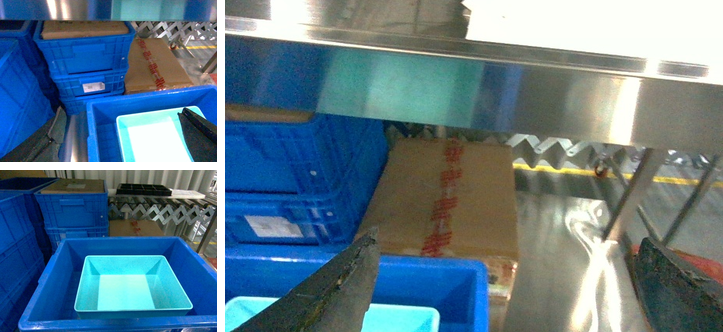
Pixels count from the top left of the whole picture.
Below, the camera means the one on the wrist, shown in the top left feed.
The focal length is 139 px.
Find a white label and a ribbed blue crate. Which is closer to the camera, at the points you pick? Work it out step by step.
White label: pixel (93, 87), depth ≈ 60.8 cm
Ribbed blue crate: pixel (84, 60), depth ≈ 49.8 cm
Depths: 49.8 < 60.8
Closer to the camera: ribbed blue crate
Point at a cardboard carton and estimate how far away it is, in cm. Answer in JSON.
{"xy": [169, 67], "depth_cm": 80.2}
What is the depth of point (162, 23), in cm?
96.7
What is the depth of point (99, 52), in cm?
48.7
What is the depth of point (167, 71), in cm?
77.8
